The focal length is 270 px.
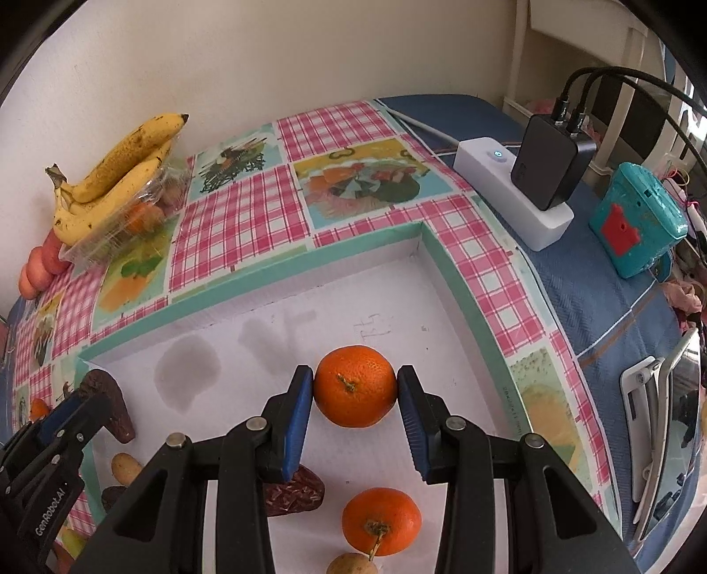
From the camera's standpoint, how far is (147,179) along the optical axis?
0.195 meters

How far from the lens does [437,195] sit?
7.56 inches

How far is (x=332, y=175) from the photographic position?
0.225m

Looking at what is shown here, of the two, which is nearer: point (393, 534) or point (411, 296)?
point (393, 534)

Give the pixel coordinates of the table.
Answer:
[597, 283]

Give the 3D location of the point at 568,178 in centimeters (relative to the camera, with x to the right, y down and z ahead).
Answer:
(14.8, -8.5, 12.6)

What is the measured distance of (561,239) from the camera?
177 millimetres

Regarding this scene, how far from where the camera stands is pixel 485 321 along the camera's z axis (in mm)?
120

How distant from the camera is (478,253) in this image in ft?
0.558

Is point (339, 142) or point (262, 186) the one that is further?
point (339, 142)

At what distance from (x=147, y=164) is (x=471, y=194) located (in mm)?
312

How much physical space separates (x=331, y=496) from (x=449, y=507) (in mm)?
94

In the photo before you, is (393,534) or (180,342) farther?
(180,342)

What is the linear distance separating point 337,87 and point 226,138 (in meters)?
0.173

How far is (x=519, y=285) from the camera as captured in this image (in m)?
0.159

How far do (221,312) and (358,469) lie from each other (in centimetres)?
12.5

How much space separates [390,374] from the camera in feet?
0.372

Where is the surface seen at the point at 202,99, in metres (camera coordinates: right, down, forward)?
(-0.197, -0.269, 0.239)

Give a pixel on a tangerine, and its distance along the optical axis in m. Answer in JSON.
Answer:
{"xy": [356, 387], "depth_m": 0.107}
